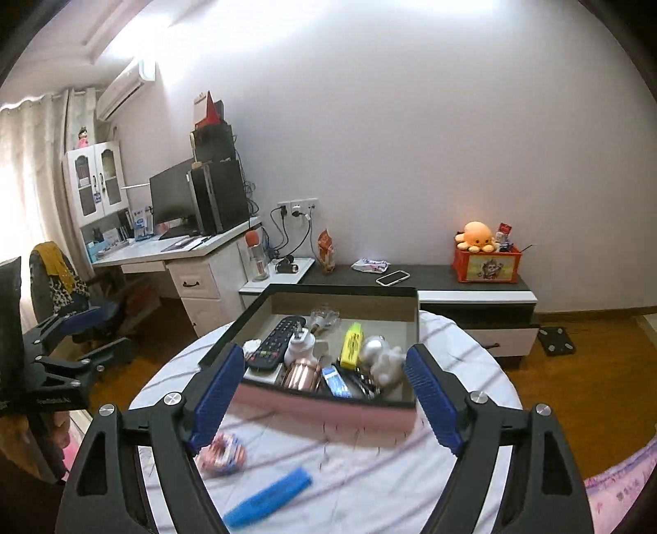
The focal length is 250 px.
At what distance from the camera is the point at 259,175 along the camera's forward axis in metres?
1.350

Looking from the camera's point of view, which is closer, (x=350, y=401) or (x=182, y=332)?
(x=350, y=401)

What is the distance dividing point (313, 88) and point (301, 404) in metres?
1.382

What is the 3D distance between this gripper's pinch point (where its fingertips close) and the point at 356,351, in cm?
22.7

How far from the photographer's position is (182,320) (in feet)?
6.311

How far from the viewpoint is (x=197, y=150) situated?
106.2 cm

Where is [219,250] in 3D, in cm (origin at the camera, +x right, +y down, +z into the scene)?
(-49.4, -14.7, 112.8)

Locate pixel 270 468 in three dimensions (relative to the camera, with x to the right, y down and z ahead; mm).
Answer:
(-58, 203, 216)

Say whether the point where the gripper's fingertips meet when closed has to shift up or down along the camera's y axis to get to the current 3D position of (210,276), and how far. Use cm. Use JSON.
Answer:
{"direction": "up", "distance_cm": 5.9}

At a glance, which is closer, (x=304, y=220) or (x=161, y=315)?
(x=304, y=220)

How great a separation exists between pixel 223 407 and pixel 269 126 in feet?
4.786

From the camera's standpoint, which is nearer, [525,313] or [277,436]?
[277,436]

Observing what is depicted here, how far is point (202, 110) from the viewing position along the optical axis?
992mm

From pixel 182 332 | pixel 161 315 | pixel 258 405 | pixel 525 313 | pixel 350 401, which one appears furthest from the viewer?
pixel 161 315

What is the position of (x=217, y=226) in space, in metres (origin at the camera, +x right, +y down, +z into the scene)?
(-0.536, -0.277, 1.188)

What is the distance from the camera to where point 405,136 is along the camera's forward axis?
104.9cm

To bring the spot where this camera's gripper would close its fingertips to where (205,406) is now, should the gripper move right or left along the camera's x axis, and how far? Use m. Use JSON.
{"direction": "left", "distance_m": 0.041}

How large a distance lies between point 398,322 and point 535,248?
1286 mm

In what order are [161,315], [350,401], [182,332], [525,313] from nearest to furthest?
[350,401] < [525,313] < [182,332] < [161,315]

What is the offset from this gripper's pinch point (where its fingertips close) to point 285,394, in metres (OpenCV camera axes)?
(-0.044, 0.089, 0.133)

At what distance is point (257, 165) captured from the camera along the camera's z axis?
1.323 metres

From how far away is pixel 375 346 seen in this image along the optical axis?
31.8 cm

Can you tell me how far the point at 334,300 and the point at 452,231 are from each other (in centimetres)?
103.3

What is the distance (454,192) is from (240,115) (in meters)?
1.273

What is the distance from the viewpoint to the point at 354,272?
1.337 metres

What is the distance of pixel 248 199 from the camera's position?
1.436m

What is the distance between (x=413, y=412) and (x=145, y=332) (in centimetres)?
232.2
